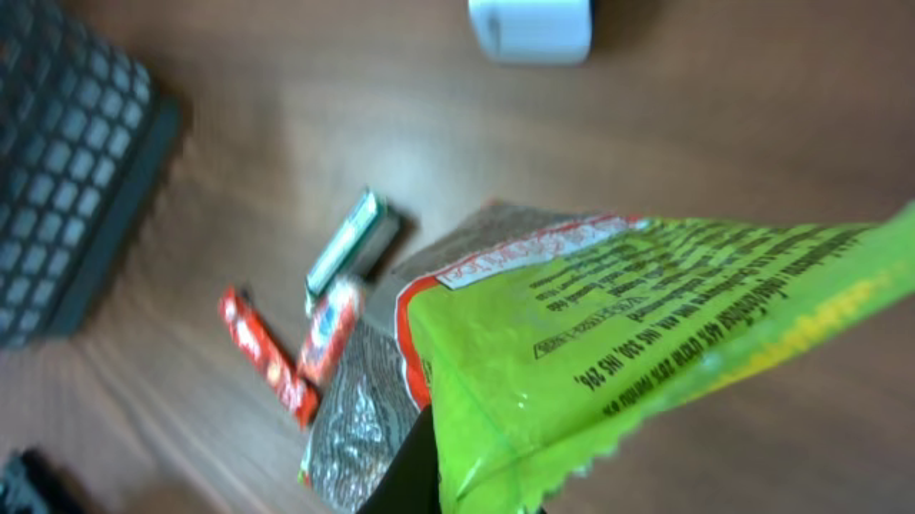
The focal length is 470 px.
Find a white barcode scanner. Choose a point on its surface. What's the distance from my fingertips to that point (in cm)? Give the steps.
Where the fingertips would meet: at (452, 425), depth ≈ 9.5 cm
White barcode scanner: at (532, 30), depth ≈ 33.7 cm
Forward = object depth - fingertip depth = 33.7 - 9.5 = 24.2 cm
Right of the fingertips ≈ 5.8 cm
Down from the fingertips ≈ -19.9 cm
Straight-line distance = √(forward² + right² + down²) = √(24.2² + 5.8² + (-19.9)²) = 31.9 cm
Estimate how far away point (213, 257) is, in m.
0.468
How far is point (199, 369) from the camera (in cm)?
44.2
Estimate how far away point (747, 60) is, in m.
0.306
